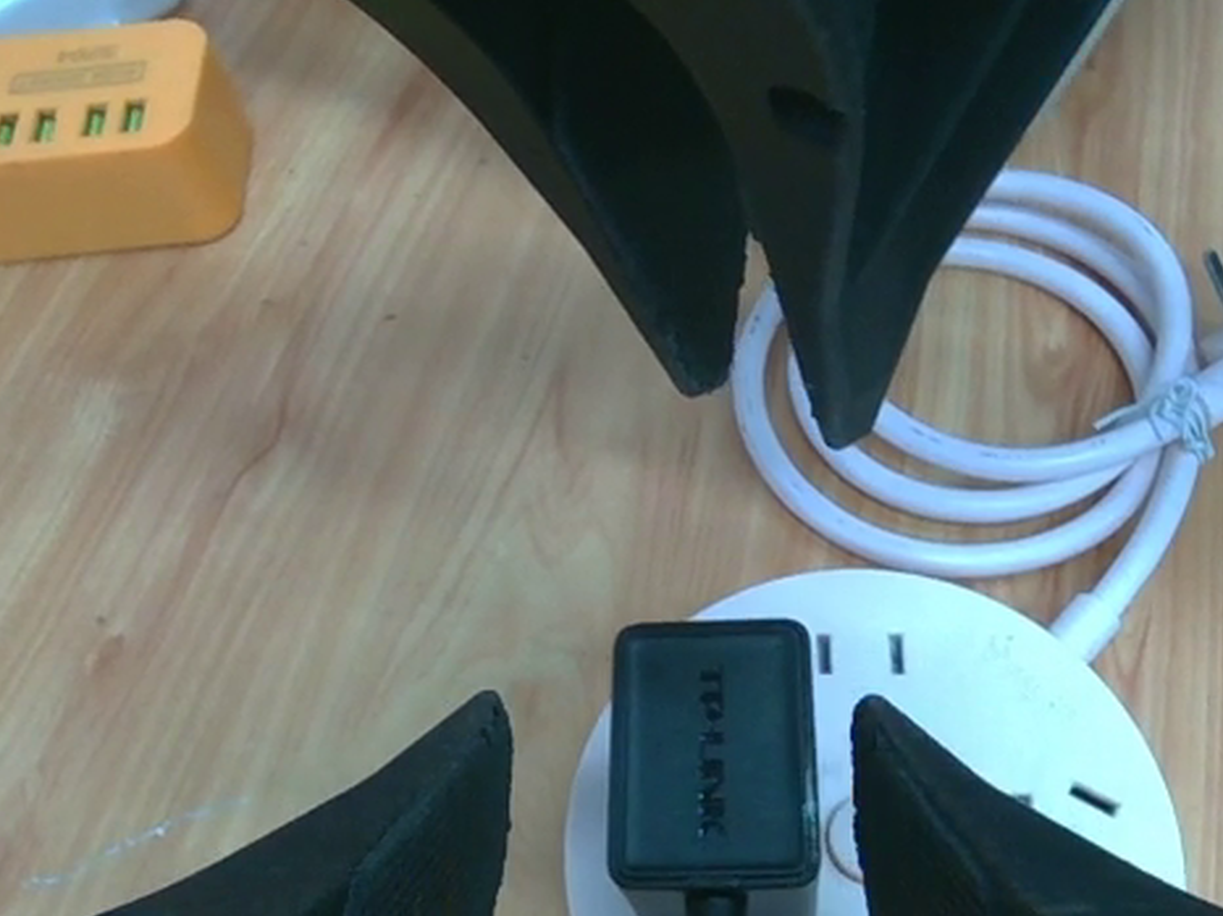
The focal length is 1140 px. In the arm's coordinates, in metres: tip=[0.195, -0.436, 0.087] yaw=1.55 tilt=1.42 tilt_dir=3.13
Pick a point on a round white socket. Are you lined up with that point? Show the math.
Round white socket: at (935, 649)
Spot straight below the gripper: (675, 711)
Error right in the picture: about 0.042 m
Error up in the picture: about 0.031 m
Picture right, in the arm's axes = (cos(yaw), sin(yaw)) = (cos(1.55), sin(1.55)) = (0.021, 1.000)
Picture up, in the arm's axes = (-sin(yaw), cos(yaw)) = (-1.000, 0.021)
Move = error right * picture right + error up * picture up = 0.042 * (0.021, 1.000) + 0.031 * (-1.000, 0.021) = (-0.030, 0.043) m
New position = tip + move = (0.195, -0.436) + (-0.030, 0.043) = (0.165, -0.393) m
Length of the move = sqrt((-0.030)^2 + 0.043^2) = 0.052 m
Lined up (within 0.02 m)? 0.052 >= 0.02, so no
